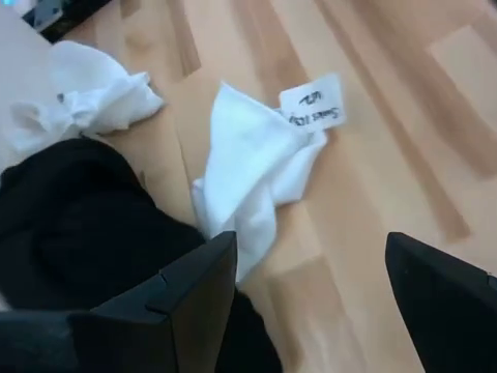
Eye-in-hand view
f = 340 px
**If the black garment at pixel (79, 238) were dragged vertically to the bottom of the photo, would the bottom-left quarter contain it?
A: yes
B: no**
A

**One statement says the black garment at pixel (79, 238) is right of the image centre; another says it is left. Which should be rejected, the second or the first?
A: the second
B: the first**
B

